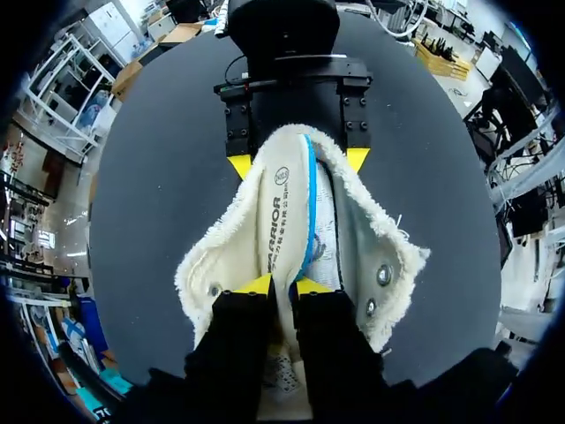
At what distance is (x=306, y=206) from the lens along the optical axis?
9.6cm

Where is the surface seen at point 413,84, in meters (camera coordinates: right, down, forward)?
(0.204, -0.194, 0.192)

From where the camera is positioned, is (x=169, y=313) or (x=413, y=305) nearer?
(x=413, y=305)

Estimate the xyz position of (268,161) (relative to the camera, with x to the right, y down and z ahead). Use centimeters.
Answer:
(-1.1, -3.3, 13.2)

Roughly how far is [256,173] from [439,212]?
0.192 metres

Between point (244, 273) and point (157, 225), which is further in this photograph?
point (157, 225)

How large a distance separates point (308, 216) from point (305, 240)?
0.012 meters

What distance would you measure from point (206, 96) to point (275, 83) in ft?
0.530

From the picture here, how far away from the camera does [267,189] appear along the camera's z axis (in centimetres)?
12.4

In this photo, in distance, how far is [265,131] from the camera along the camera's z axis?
195mm

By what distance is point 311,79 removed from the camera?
12.1 cm

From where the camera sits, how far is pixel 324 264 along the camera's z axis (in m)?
0.119

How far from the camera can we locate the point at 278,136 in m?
0.133

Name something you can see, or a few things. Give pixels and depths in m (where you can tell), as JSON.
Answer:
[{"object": "shoe", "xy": [374, 256]}, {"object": "insole", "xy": [287, 198], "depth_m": 0.108}]

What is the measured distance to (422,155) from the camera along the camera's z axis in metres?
0.167

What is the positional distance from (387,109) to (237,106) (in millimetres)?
179

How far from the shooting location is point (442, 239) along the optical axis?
0.475 feet

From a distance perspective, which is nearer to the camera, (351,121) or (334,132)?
(351,121)
